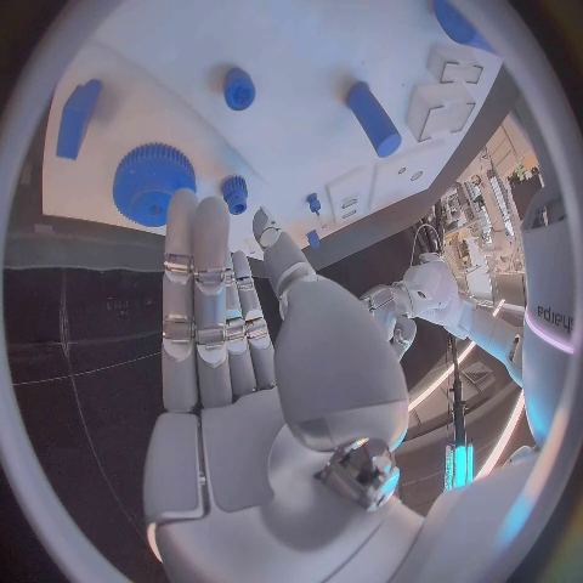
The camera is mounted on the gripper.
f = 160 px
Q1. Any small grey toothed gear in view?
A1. No.

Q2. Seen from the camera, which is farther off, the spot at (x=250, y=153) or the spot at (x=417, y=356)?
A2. The spot at (x=417, y=356).

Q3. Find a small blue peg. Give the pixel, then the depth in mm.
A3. (x=233, y=190), 119 mm

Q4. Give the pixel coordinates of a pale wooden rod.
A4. I can't find the pale wooden rod in this picture.

